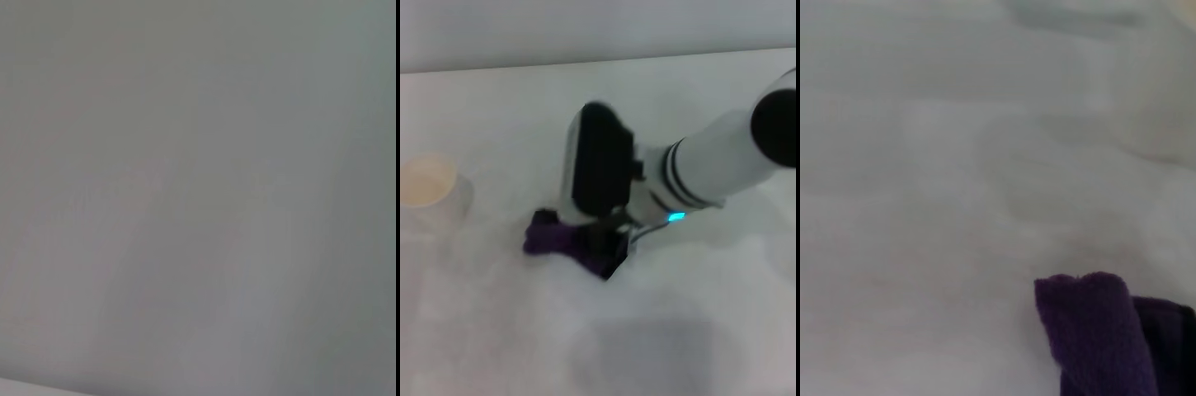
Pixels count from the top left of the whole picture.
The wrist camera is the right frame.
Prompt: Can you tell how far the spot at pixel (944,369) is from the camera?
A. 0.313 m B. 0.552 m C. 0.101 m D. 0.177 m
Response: D. 0.177 m

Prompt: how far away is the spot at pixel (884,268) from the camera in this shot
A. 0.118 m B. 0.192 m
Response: B. 0.192 m

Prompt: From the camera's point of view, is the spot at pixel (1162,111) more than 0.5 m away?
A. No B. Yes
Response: A. No

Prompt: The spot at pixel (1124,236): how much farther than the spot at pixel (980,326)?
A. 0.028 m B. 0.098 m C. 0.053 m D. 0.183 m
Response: A. 0.028 m

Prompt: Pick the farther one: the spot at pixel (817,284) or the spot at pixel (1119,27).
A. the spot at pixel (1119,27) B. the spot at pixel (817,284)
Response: A. the spot at pixel (1119,27)

